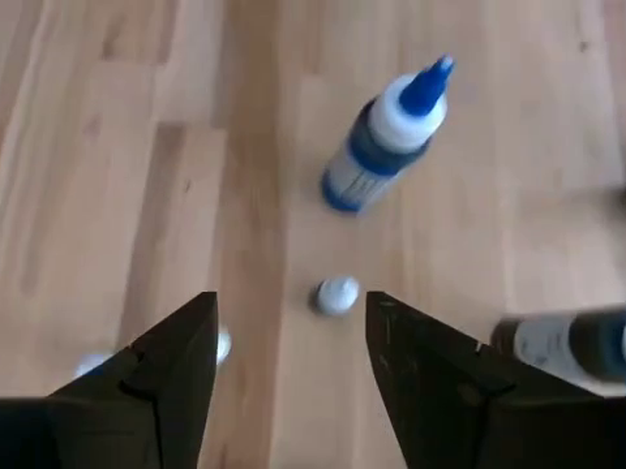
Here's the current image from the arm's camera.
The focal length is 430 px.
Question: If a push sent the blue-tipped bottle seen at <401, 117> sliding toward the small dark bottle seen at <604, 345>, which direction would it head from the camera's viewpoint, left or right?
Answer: Right.

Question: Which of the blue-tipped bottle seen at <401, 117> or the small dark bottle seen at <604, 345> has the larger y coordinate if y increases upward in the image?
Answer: The blue-tipped bottle.

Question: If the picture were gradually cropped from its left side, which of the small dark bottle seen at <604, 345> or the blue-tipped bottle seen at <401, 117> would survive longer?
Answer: The small dark bottle.

